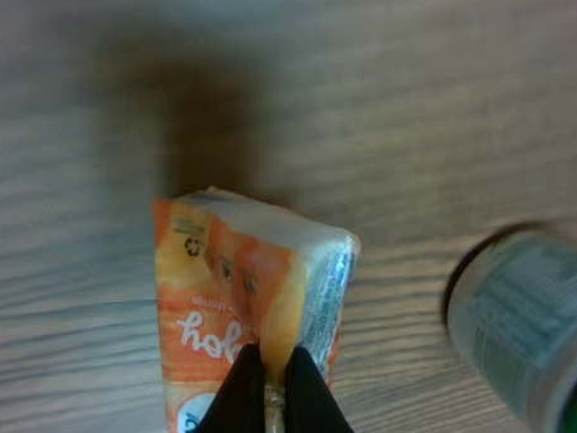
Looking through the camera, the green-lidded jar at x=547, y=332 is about 131 millimeters away.
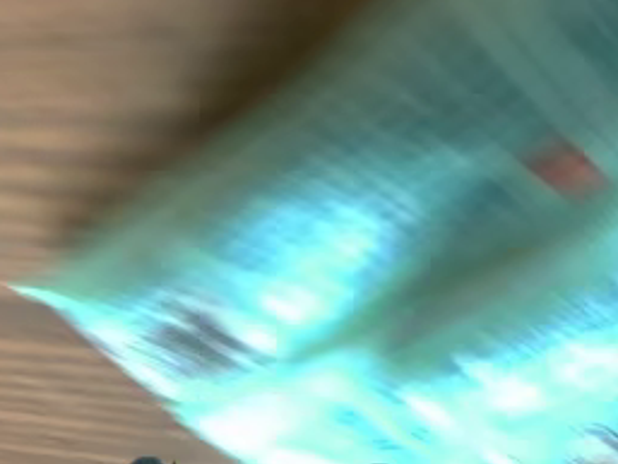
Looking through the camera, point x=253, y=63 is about 105 millimeters away.
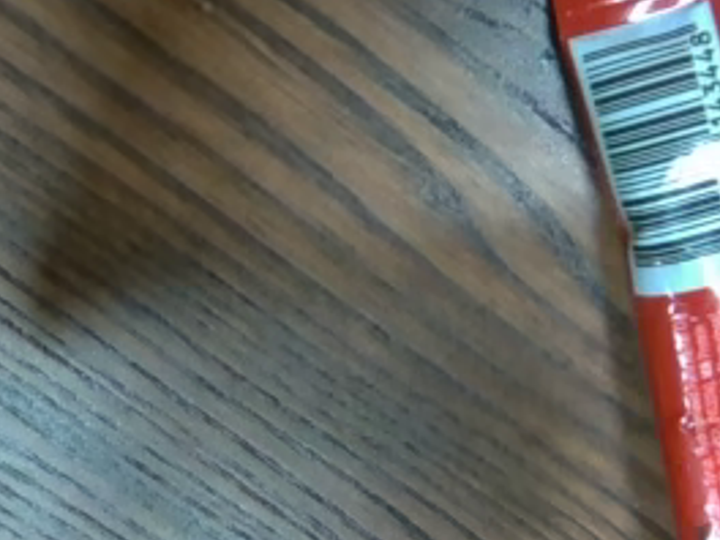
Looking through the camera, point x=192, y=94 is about 114 millimeters away.
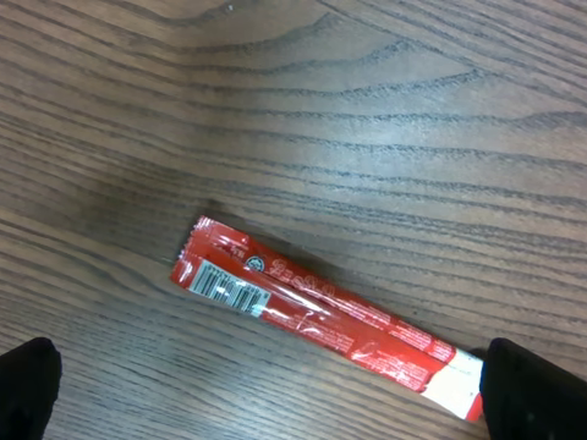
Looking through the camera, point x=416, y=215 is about 177 millimeters away.
